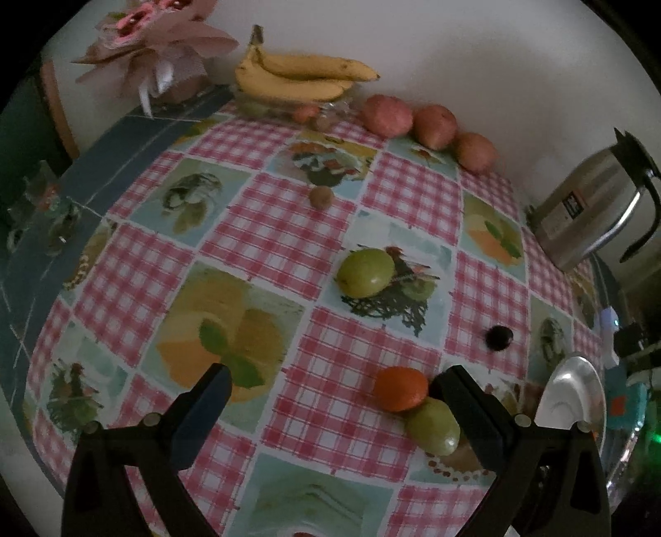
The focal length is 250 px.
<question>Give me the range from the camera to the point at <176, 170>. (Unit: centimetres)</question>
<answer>approx. 25.3 cm</answer>
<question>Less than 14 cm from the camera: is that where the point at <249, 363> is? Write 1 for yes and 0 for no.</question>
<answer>0</answer>
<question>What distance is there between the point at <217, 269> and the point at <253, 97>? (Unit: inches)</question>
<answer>approx. 10.5 in</answer>
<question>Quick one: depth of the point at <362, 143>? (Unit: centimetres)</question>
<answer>approx. 32.0 cm</answer>
